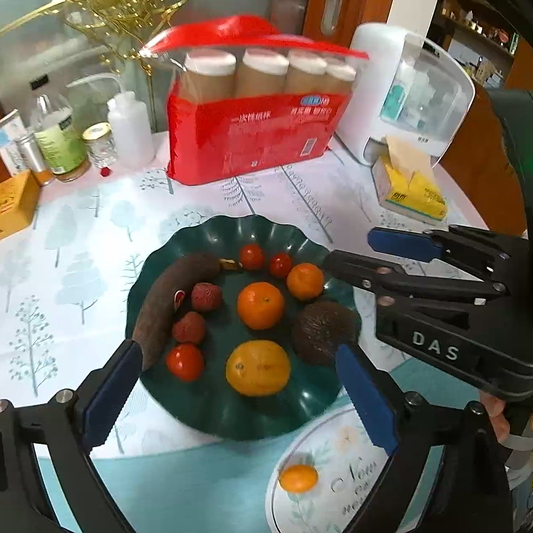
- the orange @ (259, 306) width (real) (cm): 4.5
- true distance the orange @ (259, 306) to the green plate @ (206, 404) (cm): 10.5
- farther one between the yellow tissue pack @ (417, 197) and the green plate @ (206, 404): yellow tissue pack
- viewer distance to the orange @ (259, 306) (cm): 23.4
